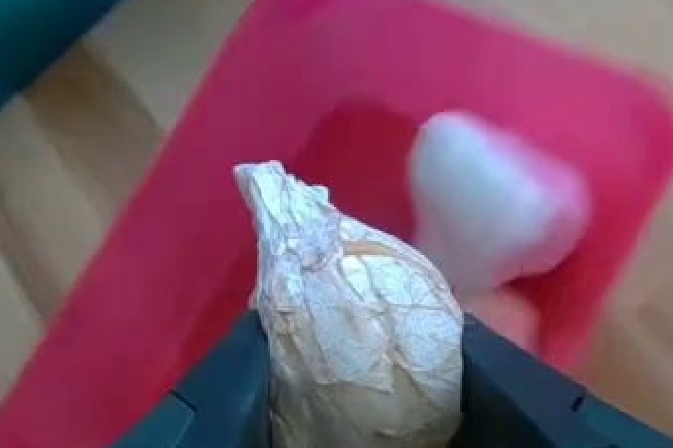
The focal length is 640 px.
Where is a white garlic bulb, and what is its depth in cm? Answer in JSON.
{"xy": [352, 300], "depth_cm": 9.0}
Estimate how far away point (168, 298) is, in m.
0.245
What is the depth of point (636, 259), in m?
0.211
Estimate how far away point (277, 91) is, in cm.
22.7
